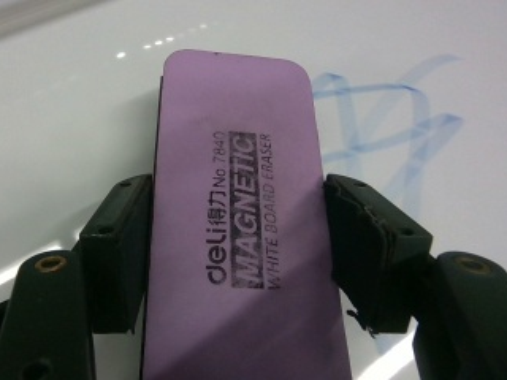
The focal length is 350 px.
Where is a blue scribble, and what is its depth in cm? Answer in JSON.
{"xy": [431, 130], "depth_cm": 15.0}
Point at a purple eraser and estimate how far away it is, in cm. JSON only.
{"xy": [244, 322], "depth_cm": 7.7}
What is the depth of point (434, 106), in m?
0.155
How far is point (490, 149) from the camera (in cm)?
14.9
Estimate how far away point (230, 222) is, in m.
0.085
